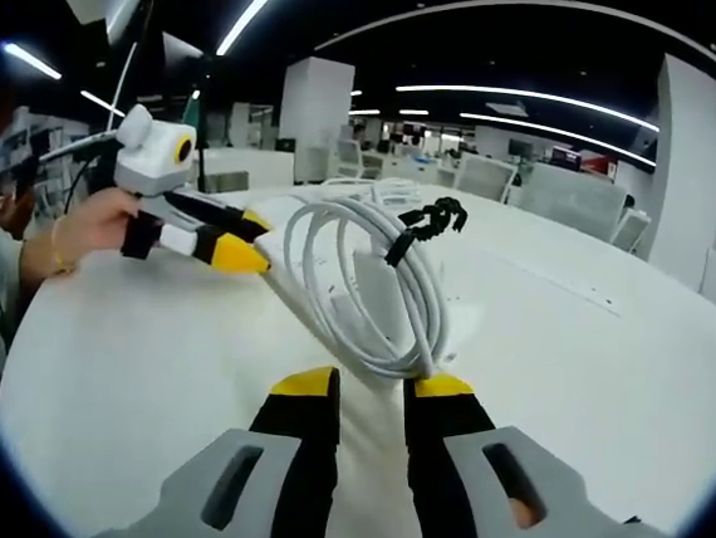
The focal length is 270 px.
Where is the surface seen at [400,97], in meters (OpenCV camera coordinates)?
(0.789, -3.357, 4.399)

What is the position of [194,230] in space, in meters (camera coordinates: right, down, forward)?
(-0.138, -0.030, 0.192)

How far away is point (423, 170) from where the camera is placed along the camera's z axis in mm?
2443

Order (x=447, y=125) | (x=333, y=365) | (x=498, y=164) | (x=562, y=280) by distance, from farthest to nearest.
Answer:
1. (x=447, y=125)
2. (x=498, y=164)
3. (x=562, y=280)
4. (x=333, y=365)

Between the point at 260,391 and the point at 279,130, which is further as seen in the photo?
the point at 279,130

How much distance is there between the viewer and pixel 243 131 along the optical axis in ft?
14.683

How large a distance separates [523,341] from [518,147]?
15.761 feet

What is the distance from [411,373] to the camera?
3.82 inches

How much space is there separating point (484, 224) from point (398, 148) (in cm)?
373.6

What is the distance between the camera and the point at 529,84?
278.9 centimetres

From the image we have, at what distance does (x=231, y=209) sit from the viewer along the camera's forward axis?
25.5 cm

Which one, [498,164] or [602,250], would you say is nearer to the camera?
[602,250]

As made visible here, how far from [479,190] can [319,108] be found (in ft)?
11.869

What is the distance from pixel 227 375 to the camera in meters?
0.134

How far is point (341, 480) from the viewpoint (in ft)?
0.289

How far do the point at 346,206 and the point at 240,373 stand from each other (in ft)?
0.373

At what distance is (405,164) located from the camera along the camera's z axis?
2.648 meters

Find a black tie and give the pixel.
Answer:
(427, 223)
